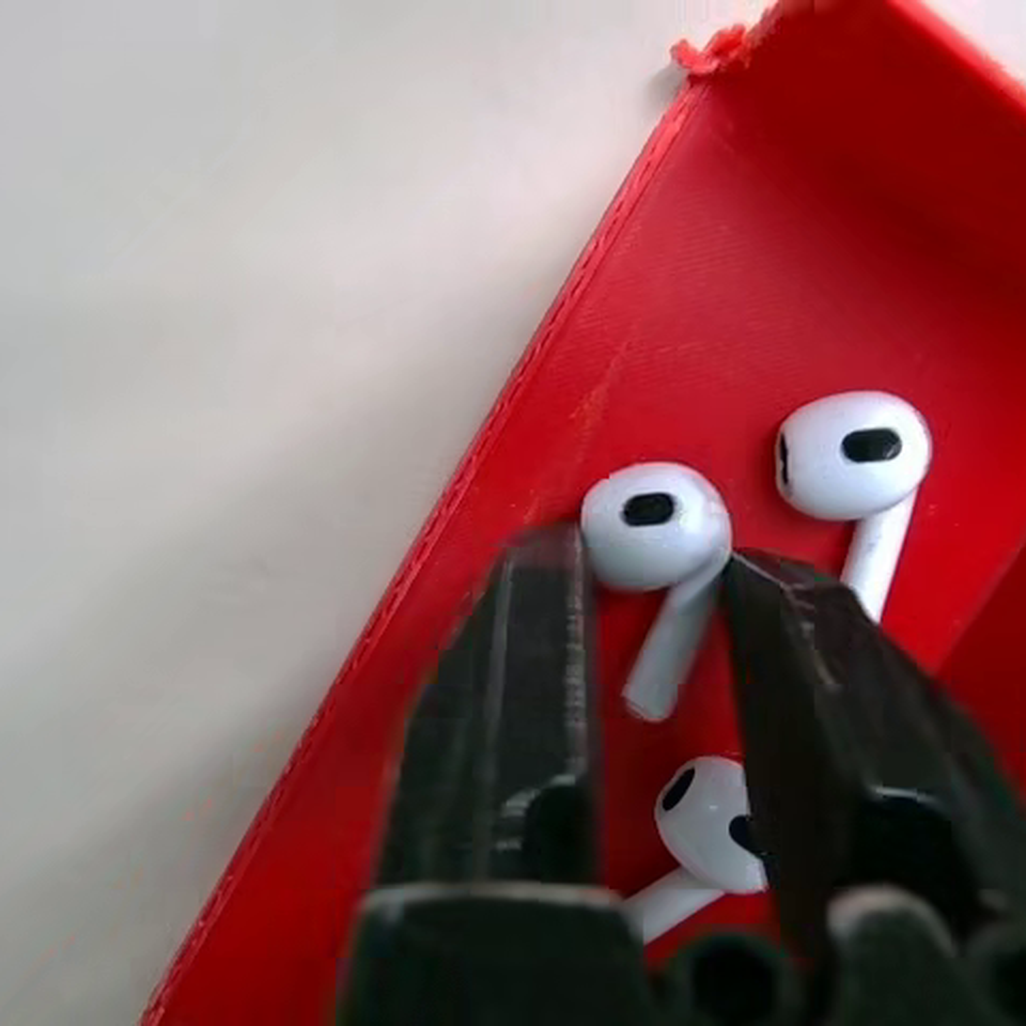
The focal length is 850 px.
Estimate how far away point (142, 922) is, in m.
0.113
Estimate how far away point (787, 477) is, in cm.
11.2
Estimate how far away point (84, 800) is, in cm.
10.9
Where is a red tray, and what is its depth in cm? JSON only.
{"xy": [853, 212], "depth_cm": 10.8}
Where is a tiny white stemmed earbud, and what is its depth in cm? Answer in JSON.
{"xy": [702, 806], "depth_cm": 10.9}
